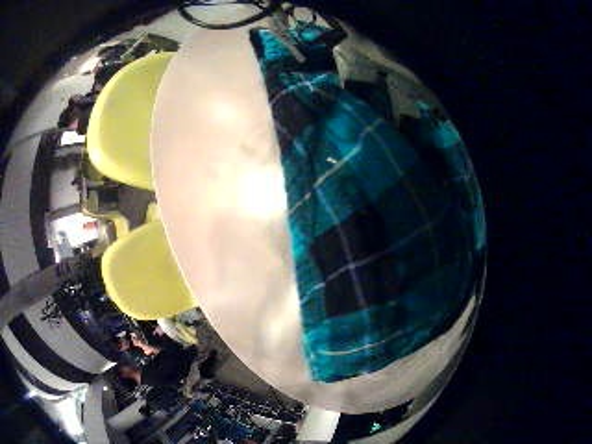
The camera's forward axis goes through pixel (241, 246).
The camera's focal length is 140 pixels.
How far is pixel x=156, y=267 away from pixel x=221, y=274?
[a] 60.9 cm [b] 92.1 cm
Answer:
a
Taking depth into account, what's the distance between pixel x=211, y=289 and pixel x=254, y=280?
[a] 3.5 cm [b] 5.4 cm
Answer:
b
What is the Euclidean distance between pixel x=141, y=265 and pixel x=276, y=328?
[a] 43.9 cm [b] 63.3 cm
Answer:
b
Pixel x=141, y=265 is how far from the camera?
[a] 157.7 cm [b] 31.0 cm [c] 91.7 cm [d] 53.3 cm
Answer:
d
Measured from the camera, is pixel x=211, y=289 farther than pixel x=276, y=328?
[a] No [b] Yes
Answer:
b
Estimate the distance from the camera to pixel x=156, y=267.
[a] 34.7 cm [b] 59.4 cm
Answer:
b
Estimate how far from the lens pixel x=254, y=280 is.
[a] 2.4 cm [b] 23.4 cm [c] 5.2 cm [d] 11.0 cm
Answer:
d
